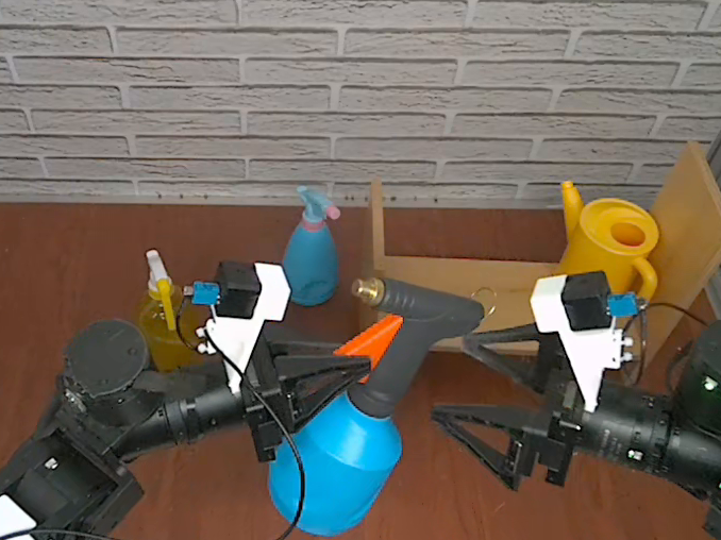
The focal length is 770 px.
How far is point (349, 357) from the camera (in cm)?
58.4
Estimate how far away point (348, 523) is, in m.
0.66
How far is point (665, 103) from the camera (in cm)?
112.3
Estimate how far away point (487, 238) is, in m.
1.20
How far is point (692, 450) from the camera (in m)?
0.51
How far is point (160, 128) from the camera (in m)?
1.16
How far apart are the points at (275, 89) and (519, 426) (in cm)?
72.2
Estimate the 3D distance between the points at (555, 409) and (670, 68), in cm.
76.3
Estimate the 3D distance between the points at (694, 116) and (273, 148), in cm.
62.8
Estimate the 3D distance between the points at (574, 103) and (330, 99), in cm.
35.6
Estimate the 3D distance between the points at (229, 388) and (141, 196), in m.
0.77
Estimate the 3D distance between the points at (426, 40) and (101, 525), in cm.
77.8
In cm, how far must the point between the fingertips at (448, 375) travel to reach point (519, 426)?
9.3
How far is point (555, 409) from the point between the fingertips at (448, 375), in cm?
9.5
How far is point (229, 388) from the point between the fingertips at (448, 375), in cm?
17.2
